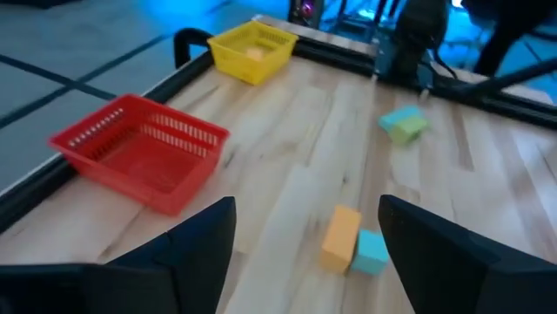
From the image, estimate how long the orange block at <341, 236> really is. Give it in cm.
6.9 cm
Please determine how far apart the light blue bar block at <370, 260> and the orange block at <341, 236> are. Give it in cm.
3.5 cm
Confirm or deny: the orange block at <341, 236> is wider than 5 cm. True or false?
False
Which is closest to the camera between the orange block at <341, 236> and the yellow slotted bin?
The orange block
